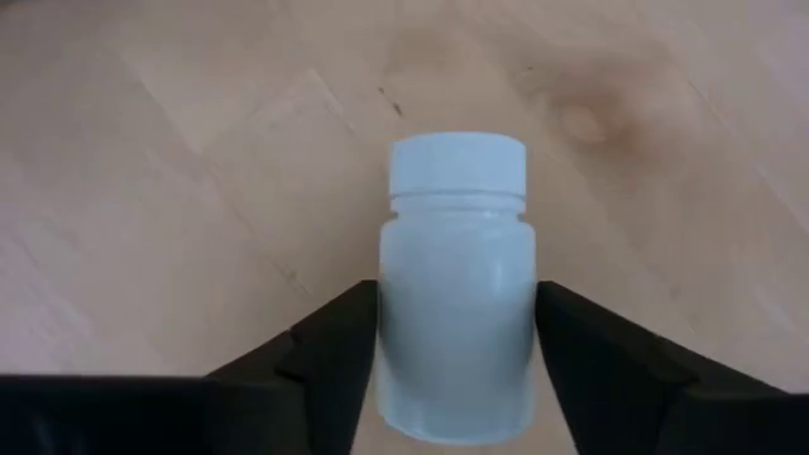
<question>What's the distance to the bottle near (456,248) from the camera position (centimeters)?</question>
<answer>9.2 cm</answer>
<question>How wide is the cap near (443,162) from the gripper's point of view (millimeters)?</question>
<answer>13 mm</answer>
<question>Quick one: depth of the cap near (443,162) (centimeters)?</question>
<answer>9.3 cm</answer>
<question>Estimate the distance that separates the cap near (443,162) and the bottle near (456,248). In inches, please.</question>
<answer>0.8 in</answer>
